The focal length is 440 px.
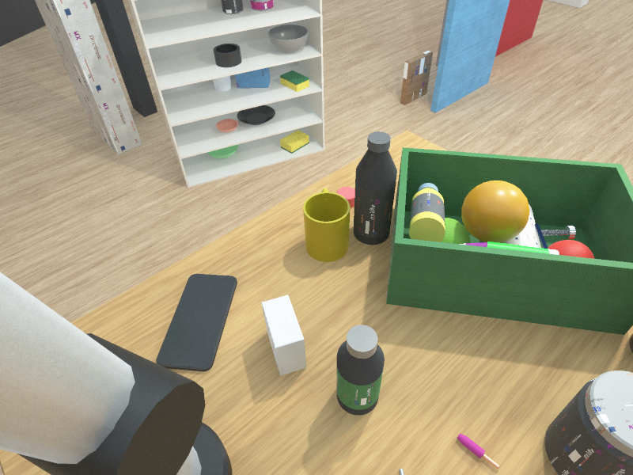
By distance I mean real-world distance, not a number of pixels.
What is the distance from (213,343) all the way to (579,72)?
2606 millimetres

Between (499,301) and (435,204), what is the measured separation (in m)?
0.146

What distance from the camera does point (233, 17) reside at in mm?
1527

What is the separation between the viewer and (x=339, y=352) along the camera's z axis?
0.446 meters

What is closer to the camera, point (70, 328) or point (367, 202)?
point (70, 328)

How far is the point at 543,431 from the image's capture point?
0.474 meters

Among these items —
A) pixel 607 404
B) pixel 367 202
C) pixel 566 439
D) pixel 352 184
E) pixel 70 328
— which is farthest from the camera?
pixel 352 184

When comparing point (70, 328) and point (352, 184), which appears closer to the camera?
point (70, 328)

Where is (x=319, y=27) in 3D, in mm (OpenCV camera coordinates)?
(10, -751, 1562)

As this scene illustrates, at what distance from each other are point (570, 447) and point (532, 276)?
18.2cm

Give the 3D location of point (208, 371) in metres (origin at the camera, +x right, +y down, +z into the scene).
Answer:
(-0.132, 0.164, 0.535)

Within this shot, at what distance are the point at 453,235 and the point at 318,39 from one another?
1254 mm

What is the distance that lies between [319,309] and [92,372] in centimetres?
37.2

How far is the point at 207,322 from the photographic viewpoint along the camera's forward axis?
0.575 meters

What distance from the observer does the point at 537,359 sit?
1.750 feet

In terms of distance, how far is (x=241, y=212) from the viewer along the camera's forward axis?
64.87 inches

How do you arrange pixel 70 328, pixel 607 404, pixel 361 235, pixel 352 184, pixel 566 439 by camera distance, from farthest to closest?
pixel 352 184 > pixel 361 235 > pixel 566 439 > pixel 607 404 > pixel 70 328

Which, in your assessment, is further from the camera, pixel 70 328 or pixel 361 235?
pixel 361 235

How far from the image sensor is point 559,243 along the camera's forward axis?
58.8 cm

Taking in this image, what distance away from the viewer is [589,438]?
382mm

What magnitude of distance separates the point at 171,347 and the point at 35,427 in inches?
13.34

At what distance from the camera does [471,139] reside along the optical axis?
1.945 m

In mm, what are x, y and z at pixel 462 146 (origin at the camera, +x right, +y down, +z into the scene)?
(638, -396, 1908)
